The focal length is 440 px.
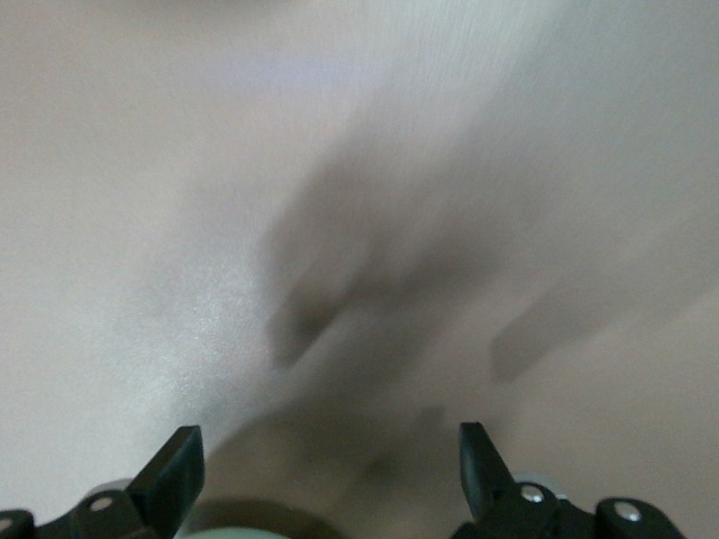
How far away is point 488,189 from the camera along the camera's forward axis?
14.8 centimetres

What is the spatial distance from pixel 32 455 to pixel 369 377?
17.4cm

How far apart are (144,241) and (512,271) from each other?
0.140 metres

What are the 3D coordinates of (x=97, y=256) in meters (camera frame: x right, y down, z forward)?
(-0.105, -0.006, 0.171)

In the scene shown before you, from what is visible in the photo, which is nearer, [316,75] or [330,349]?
[316,75]

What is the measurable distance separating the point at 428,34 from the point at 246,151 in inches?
2.80

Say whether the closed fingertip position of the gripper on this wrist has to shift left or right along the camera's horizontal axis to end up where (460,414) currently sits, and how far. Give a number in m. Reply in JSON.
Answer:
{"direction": "right", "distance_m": 0.051}

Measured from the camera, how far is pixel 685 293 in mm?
154

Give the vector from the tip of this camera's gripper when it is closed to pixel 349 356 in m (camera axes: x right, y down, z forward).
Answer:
(0.006, -0.025, 0.012)

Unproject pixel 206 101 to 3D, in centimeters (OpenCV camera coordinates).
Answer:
(-5.3, -5.8, 14.7)

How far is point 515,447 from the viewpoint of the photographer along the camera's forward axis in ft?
0.599

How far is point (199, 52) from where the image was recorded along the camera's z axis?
142 mm

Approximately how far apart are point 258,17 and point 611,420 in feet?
0.648

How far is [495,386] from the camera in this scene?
17.4 cm

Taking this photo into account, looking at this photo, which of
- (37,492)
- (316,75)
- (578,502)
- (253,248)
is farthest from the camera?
(37,492)

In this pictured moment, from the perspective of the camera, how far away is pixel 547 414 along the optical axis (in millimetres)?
176

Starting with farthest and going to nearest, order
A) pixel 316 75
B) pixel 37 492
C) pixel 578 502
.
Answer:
pixel 37 492
pixel 578 502
pixel 316 75

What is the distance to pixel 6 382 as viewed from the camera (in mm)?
198

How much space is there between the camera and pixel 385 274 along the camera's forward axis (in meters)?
0.162

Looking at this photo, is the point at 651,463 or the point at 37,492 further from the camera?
the point at 37,492

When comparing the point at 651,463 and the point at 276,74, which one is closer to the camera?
the point at 276,74

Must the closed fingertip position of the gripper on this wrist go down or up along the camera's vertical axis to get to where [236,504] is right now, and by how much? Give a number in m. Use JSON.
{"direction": "down", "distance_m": 0.054}

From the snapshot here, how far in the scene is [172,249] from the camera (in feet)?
0.549

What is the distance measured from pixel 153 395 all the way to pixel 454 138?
166 mm

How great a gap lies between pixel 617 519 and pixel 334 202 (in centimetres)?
11.9

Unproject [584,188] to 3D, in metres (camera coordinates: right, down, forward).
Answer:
(0.075, -0.028, 0.145)

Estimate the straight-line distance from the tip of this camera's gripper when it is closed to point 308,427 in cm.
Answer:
3.0
